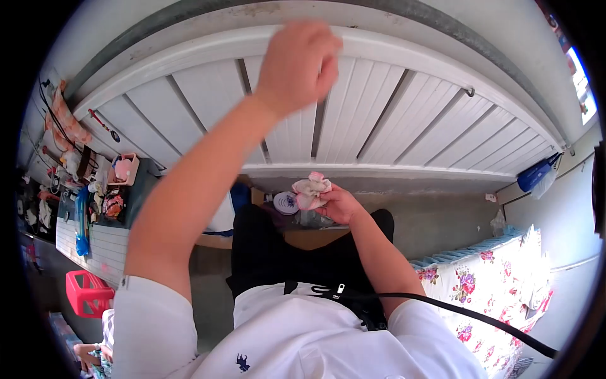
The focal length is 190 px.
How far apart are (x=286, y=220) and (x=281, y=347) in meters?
0.964

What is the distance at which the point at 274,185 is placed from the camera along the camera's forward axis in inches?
41.61

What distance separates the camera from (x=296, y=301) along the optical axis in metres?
0.294

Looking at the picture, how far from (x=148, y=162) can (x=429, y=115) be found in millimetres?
938

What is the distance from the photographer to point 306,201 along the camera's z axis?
553mm

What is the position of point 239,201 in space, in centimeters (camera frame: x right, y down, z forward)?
(-35.3, 6.1, 89.4)

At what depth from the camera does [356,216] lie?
48.4 centimetres

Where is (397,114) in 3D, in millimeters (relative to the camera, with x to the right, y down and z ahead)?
(214, -187, 426)

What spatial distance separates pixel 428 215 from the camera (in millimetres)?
1187

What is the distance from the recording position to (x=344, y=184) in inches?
39.67

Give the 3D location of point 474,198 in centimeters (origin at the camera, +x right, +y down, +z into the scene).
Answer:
(132.3, 7.9, 116.0)

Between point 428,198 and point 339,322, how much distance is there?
1.176 meters

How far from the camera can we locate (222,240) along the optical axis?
850 millimetres

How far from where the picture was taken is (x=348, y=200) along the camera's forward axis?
495mm

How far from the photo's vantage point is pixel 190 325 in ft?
0.468

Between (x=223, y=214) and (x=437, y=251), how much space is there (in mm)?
1523
